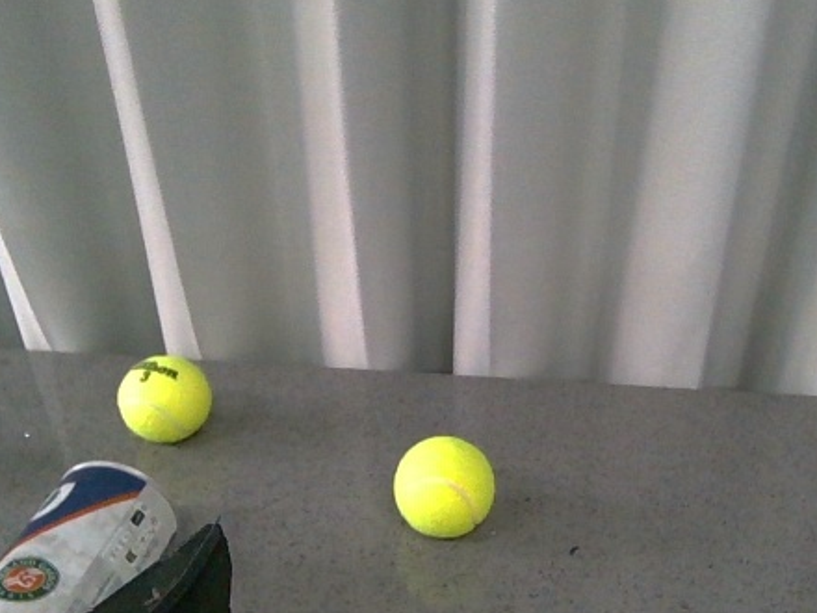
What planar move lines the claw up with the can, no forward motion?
23 centimeters to the left, then 21 centimeters down
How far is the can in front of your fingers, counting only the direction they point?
roughly 19 centimeters
